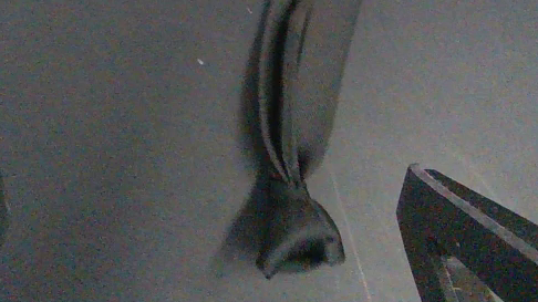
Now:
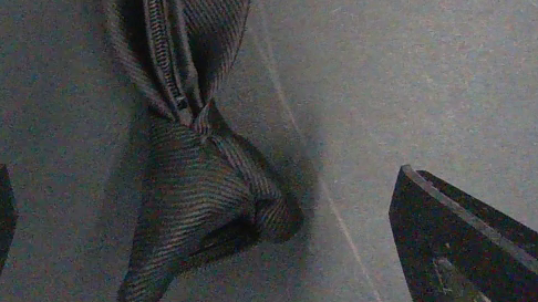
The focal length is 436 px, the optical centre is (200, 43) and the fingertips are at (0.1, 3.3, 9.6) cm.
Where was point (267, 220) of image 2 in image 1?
[329, 250]
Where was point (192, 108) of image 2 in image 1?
[295, 183]
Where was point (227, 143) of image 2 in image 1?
[314, 204]
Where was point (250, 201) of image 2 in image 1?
[324, 236]
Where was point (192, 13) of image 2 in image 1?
[299, 136]
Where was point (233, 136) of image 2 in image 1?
[315, 203]
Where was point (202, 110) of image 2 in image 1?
[301, 185]
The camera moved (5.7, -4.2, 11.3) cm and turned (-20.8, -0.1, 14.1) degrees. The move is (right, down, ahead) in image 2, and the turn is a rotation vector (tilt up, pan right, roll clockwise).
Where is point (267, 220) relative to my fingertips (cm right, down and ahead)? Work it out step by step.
Same point in image 1: (329, 250)
Lens distortion: small
With the camera's turn undone = (329, 250) rotated by (20.8, 0.1, -14.1) degrees = (343, 46)
Parallax in y = 46 − 220 = -174 px
Pixels from centre = 46 − 43 = 3 px
Depth = (focal length × move down − pixels from centre × move ahead) ÷ parallax = (436 × (-4.2) − 3 × 11.3) ÷ (-174) = (-1831.2 − 33.9) ÷ (-174) = -1865.1 ÷ (-174) = 10.7 cm
Right of the camera = (x − centre x) × depth ÷ focal length = (267 − 200) × 10.7 ÷ 436 = 1.6 cm
Down from the camera = (y − centre y) × depth ÷ focal length = (220 − 43) × 10.7 ÷ 436 = 4.3 cm
From the fingertips = (right, down, depth) − fingertips = (1.6, 4.3, 10.7) − (0.1, 3.3, 9.6) = (1.5, 1.0, 1.1) cm
If I closed now, would that point be between the fingertips? maybe
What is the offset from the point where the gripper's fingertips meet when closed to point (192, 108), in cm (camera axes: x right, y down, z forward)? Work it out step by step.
Same point in image 1: (295, 183)
Lens distortion: small
With the camera's turn undone = (295, 183) rotated by (20.8, 0.1, -14.1) degrees = (303, -4)
Parallax in y = -4 − 108 = -112 px
Pixels from centre = -4 − 43 = -47 px
Depth = (focal length × move down − pixels from centre × move ahead) ÷ parallax = (436 × (-4.2) − (-47) × 11.3) ÷ (-112) = (-1831.2 − (-531.1)) ÷ (-112) = -1300.1 ÷ (-112) = 11.6 cm
Right of the camera = (x − centre x) × depth ÷ focal length = (192 − 200) × 11.6 ÷ 436 = -0.2 cm
Down from the camera = (y − centre y) × depth ÷ focal length = (108 − 43) × 11.6 ÷ 436 = 1.7 cm
From the fingertips = (right, down, depth) − fingertips = (-0.2, 1.7, 11.6) − (0.1, 3.3, 9.6) = (-0.3, -1.6, 2.0) cm
If I closed now, would that point be between the fingertips? no
